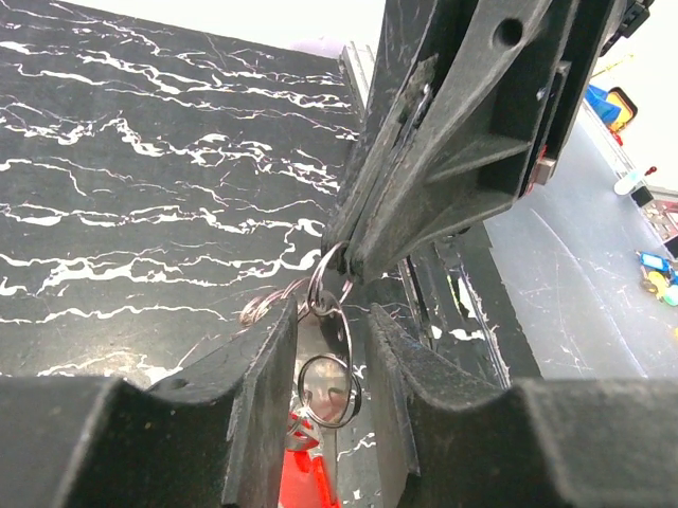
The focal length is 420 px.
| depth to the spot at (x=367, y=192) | 12.5 centimetres |
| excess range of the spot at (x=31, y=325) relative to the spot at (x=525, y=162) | 15.3 centimetres |
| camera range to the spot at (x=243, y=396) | 7.1 centimetres |
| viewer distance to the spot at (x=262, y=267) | 39.9 centimetres |
